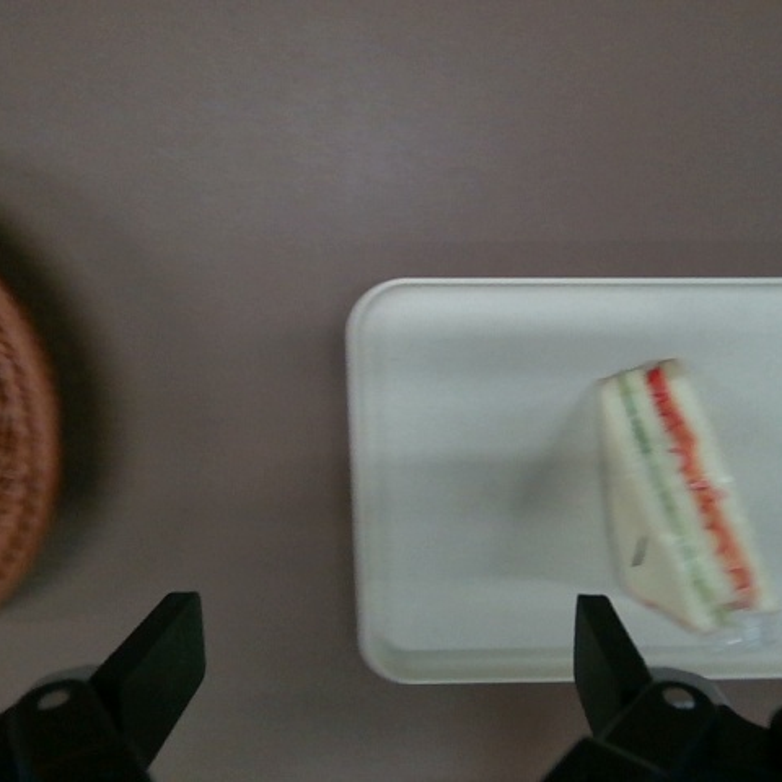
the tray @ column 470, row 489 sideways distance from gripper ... right by 0.031 m
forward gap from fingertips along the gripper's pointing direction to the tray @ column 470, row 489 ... 0.225 m
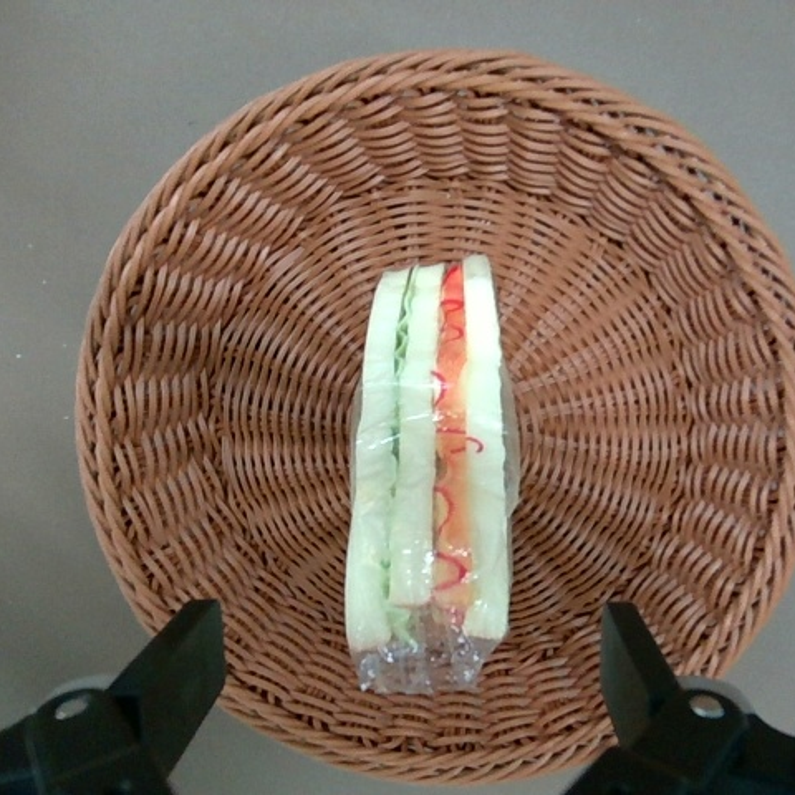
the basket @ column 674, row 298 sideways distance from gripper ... right by 0.102 m
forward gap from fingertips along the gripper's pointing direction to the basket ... 0.123 m
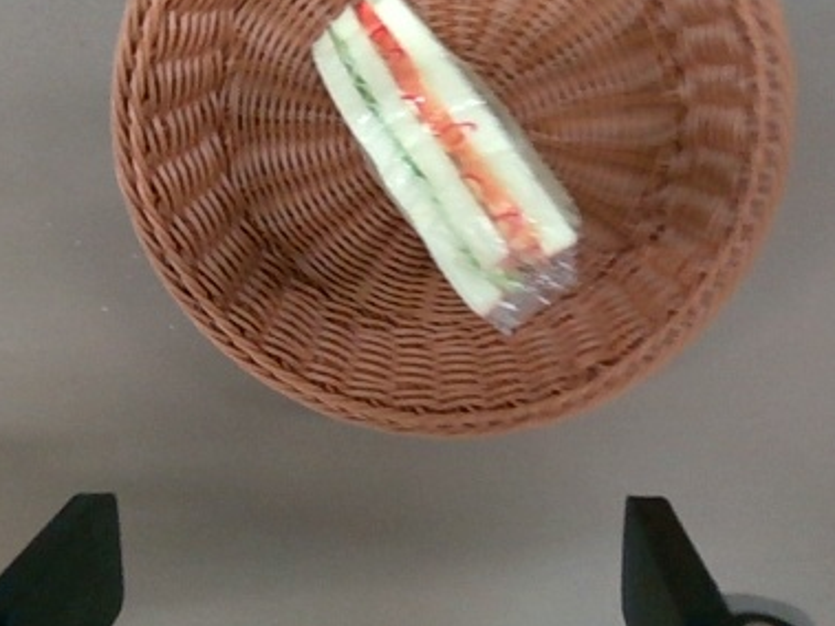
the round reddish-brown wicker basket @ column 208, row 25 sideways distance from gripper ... left by 0.090 m
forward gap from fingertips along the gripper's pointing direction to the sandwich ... 0.175 m
